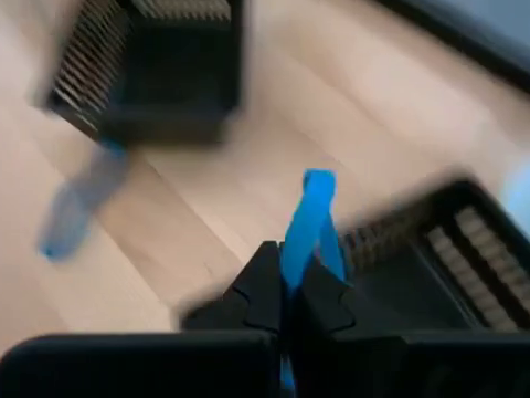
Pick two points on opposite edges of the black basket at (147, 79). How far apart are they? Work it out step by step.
True span ≈ 12.7 cm
Opposite edges: (55, 71), (240, 71)
Span in the image = 240 - 55 = 185 px
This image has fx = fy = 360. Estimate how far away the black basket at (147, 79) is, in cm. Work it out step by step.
Distance = focal length × true span / span in the image = 360 × 12.7 / 185 = 24.7 cm
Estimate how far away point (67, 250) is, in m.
0.21
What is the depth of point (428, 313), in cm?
19.5
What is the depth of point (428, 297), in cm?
19.9
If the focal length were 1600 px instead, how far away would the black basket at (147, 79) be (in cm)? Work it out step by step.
Distance = focal length × true span / span in the image = 1600 × 12.7 / 185 = 109.8 cm
